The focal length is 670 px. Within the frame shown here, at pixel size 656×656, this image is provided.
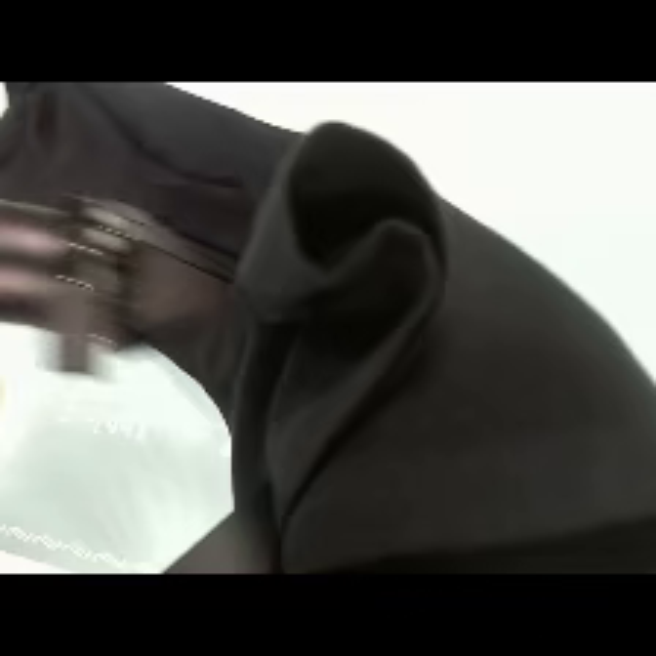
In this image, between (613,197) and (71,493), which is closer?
(613,197)

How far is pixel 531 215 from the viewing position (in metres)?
0.366

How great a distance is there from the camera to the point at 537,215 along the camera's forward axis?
0.365 m

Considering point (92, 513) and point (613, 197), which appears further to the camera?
point (92, 513)

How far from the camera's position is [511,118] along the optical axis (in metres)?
0.375

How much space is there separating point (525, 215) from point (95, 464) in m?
0.367

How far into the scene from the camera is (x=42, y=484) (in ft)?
1.856

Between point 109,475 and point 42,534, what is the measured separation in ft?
0.306

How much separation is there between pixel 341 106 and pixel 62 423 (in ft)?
1.083

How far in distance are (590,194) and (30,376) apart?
0.450 metres

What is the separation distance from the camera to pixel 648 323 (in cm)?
33.6

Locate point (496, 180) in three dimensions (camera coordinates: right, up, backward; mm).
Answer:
(118, 103, -376)

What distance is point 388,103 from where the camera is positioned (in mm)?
411

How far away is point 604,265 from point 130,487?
1.192 feet

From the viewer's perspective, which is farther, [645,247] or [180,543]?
[180,543]

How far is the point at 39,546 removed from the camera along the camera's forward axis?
1.860 ft

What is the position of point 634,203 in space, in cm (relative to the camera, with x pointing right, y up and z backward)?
(17.8, 8.2, -34.4)

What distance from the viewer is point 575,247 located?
355 mm

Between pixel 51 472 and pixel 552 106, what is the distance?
1.492ft

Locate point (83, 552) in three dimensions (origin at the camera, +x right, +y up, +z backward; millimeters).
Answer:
(-163, -152, -543)

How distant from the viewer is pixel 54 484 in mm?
559
